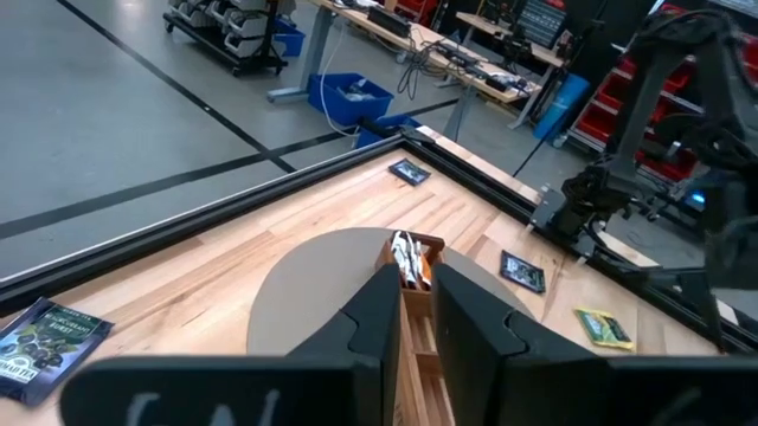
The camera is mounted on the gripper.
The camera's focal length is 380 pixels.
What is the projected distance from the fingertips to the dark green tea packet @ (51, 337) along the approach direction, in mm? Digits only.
157

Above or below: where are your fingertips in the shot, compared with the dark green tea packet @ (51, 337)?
above

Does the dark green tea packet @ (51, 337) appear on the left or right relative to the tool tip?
left

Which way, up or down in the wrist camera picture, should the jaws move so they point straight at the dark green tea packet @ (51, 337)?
down

